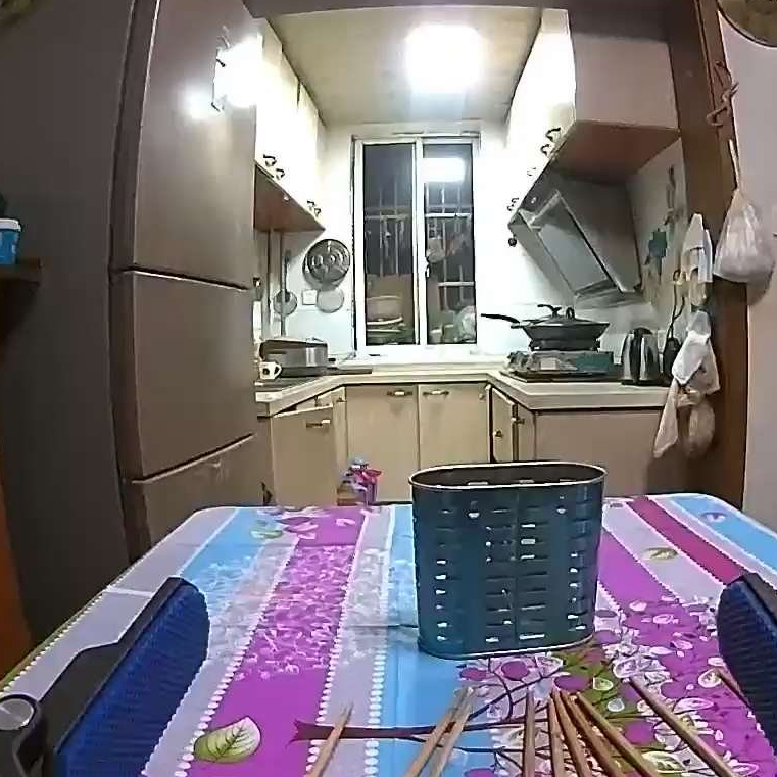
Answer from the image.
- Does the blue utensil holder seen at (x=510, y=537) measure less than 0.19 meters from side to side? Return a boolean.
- True
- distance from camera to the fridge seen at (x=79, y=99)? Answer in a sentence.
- The fridge seen at (x=79, y=99) sits about 0.899 meters away.
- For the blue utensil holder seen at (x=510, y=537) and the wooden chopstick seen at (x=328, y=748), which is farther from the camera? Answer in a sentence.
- I'd go with the blue utensil holder.
